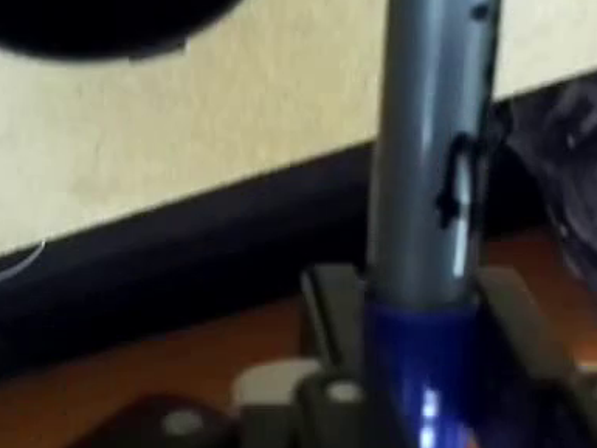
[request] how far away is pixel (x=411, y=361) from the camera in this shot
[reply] 15.5 centimeters.
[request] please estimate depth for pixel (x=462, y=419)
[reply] 15.9 centimeters.
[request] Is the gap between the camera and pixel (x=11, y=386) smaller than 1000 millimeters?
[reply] No.
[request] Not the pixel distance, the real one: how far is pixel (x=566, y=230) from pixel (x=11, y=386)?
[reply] 97.2 centimeters.
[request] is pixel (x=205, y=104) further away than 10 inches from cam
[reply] Yes.
